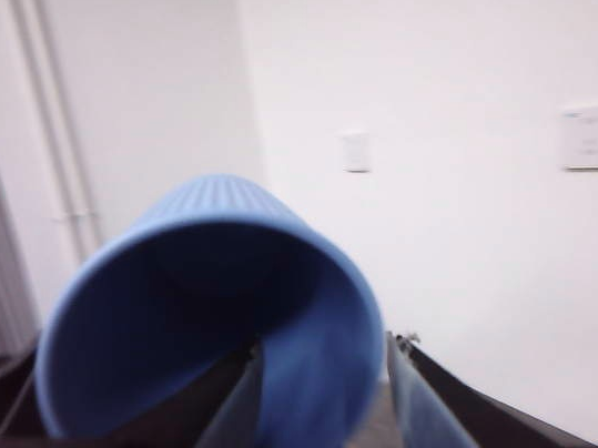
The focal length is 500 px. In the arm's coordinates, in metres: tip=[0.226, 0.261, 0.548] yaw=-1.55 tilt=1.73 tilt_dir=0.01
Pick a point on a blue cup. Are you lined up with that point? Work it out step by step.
Blue cup: at (210, 319)
Spot straight below the gripper: (333, 347)
Error right in the image ≈ -0.046 m
Error up in the image ≈ 0.051 m
Image right, in the arm's axes = (cos(yaw), sin(yaw)) = (cos(-1.55), sin(-1.55)) = (0.021, -1.000)
Image up, in the arm's axes = (-sin(yaw), cos(yaw)) = (1.000, 0.021)
Move = error right × image right + error up × image up = -0.046 × (0.021, -1.000) + 0.051 × (1.000, 0.021) = (0.050, 0.047) m
Goal = tip + move = (0.226, 0.261) + (0.050, 0.047) = (0.276, 0.308) m
Distance to move = √(0.050² + 0.047²) = 0.069 m
Lined up (within 0.02 m)? 0.069 ≥ 0.02, so no
